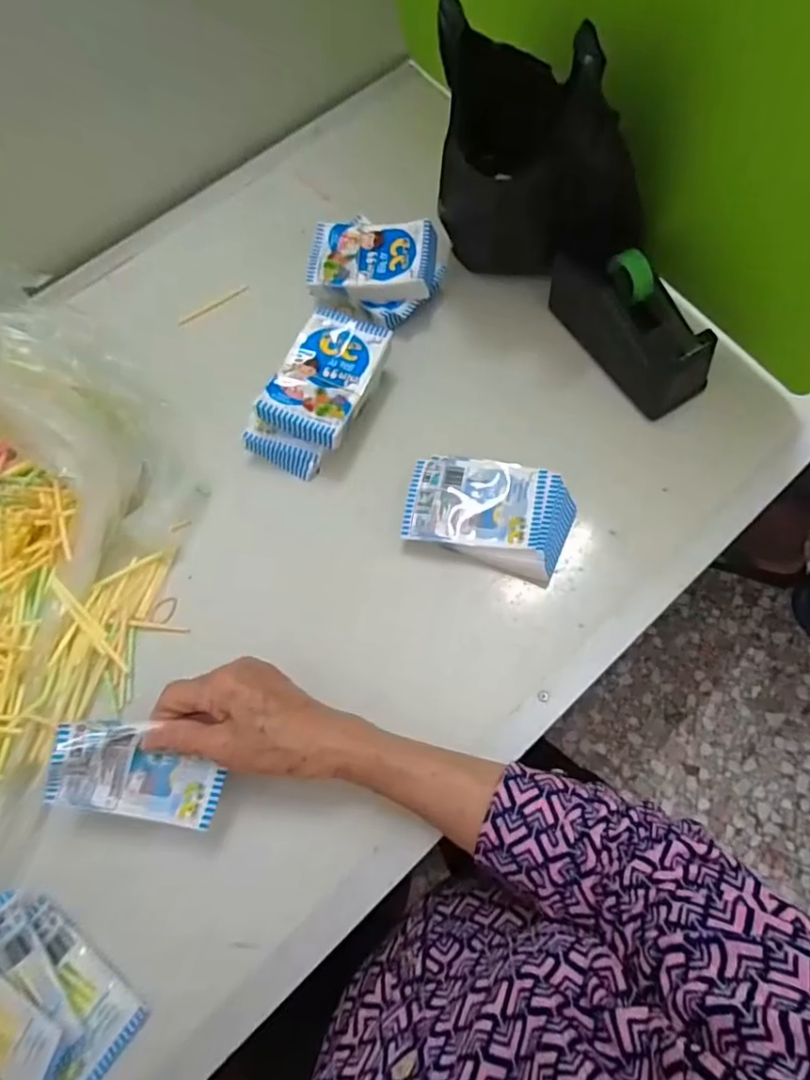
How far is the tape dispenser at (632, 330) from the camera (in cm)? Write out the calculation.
Endpoints: (560, 260), (687, 402)
Real span ≈ 15.9 cm
Span in pixels = √((687 − 560)² + (402 − 260)²) = 191 px
Focal length ≈ 590 px
Depth = focal length × real span / span in pixels = 590 × 15.9 / 191 = 49.1 cm
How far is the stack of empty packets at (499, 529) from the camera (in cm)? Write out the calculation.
Endpoints: (410, 482), (569, 536)
Real span ≈ 13.1 cm
Span in pixels = √((569 − 410)² + (536 − 482)²) = 168 px
Depth = focal length × real span / span in pixels = 590 × 13.1 / 168 = 46.0 cm
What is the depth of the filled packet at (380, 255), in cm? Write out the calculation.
Endpoints: (308, 259), (437, 261)
Real span ≈ 11.5 cm
Span in pixels = √((437 − 308)² + (261 − 259)²) = 129 px
Depth = focal length × real span / span in pixels = 590 × 11.5 / 129 = 52.6 cm
